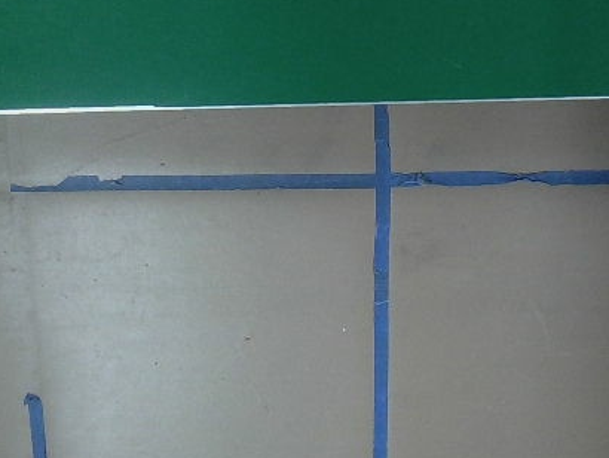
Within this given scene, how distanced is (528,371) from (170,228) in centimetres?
27.0

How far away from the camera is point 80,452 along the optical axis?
0.51 meters

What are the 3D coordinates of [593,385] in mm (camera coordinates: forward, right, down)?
(482, 206, 112)

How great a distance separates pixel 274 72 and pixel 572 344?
11.05 inches

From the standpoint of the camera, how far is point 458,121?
0.46 metres

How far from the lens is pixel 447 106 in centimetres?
45.5

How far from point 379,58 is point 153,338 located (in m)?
0.25

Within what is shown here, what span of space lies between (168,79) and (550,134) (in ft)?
0.81

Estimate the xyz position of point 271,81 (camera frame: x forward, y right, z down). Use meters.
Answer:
(0.386, -0.018, -0.082)

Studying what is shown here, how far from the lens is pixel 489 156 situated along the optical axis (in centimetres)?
45.9

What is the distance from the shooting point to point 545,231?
0.47 metres

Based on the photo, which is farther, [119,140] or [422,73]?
[119,140]

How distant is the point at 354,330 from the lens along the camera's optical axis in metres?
0.48

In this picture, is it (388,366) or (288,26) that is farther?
(388,366)

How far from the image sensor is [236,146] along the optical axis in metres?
0.47

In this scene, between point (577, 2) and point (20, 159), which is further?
point (20, 159)

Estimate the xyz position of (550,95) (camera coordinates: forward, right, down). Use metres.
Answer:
(0.380, 0.136, -0.074)

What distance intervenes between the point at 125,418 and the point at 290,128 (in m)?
0.24

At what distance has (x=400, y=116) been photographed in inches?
18.01

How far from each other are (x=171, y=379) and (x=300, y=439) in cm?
10.2

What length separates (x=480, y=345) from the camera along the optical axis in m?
0.48
